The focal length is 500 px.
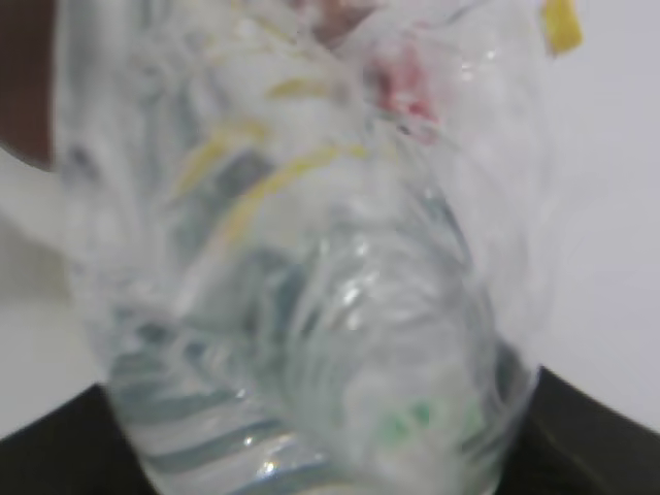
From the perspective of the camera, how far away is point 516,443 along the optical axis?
0.067m

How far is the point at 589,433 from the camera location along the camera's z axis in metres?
0.067

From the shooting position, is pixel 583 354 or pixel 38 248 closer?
pixel 38 248

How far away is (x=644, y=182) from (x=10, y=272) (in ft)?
1.266

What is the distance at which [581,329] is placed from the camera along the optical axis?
0.346 m

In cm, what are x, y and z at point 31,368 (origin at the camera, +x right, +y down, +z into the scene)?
(-13.1, 6.1, 22.2)

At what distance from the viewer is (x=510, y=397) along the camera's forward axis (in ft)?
0.253

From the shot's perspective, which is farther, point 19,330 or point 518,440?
point 19,330

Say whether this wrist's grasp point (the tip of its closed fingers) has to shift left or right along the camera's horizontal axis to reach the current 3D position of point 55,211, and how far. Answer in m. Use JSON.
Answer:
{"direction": "left", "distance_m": 0.136}

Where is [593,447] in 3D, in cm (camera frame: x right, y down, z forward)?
(3.2, 2.7, 6.3)

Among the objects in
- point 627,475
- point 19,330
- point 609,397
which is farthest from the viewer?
point 609,397

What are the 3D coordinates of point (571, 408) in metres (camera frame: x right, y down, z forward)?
(0.035, 0.026, 0.074)

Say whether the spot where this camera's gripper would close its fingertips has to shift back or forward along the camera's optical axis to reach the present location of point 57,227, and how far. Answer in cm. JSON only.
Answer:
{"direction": "forward", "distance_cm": 12.9}

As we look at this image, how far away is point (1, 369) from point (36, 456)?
0.182m

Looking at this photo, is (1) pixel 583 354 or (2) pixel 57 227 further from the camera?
(1) pixel 583 354

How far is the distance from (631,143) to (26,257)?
0.383m

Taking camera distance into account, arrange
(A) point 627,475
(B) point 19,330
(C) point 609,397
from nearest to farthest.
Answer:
(A) point 627,475, (B) point 19,330, (C) point 609,397

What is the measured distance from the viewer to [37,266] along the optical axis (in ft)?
0.776

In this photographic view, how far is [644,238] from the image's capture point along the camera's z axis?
0.350 m

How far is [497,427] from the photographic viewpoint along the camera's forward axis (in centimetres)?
7.4

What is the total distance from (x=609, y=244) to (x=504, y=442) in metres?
0.323

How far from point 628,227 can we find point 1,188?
37.3cm

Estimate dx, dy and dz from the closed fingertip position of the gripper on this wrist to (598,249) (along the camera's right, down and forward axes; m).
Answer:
(0.183, -0.012, 0.227)

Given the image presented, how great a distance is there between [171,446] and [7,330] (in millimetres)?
180

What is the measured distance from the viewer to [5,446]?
6.4 cm

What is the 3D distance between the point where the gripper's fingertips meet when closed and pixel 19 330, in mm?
169

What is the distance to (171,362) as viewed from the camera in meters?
0.088
